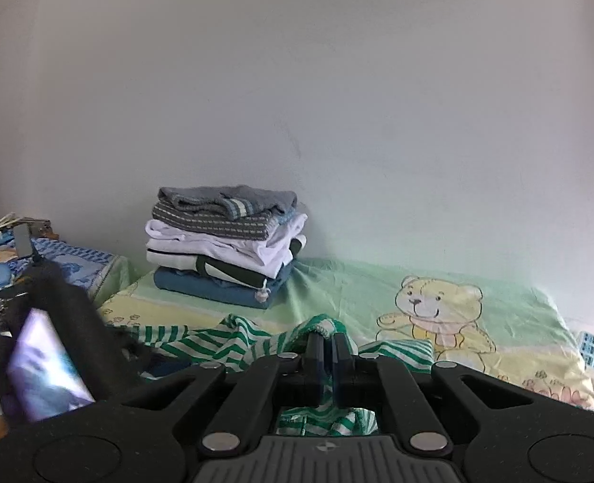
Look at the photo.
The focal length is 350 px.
Which object, the surface at (121, 370) or the surface at (344, 55), has more distance to the camera? Answer: Of the surface at (121, 370) and the surface at (344, 55), the one sitting further away is the surface at (344, 55).
Between the surface at (471, 466) and the surface at (197, 247), which is at greater depth? Answer: Between the surface at (471, 466) and the surface at (197, 247), the more distant from the lens is the surface at (197, 247).
Need depth of the surface at (294, 44) from the camera. Use cm. Answer: The photo places the surface at (294, 44) at a depth of 57.9 centimeters.
Please determine how far apart the surface at (121, 370) and the surface at (471, 466) are. Use cm. Answer: The vector from the surface at (121, 370) to the surface at (471, 466) has a length of 20.7 centimeters.
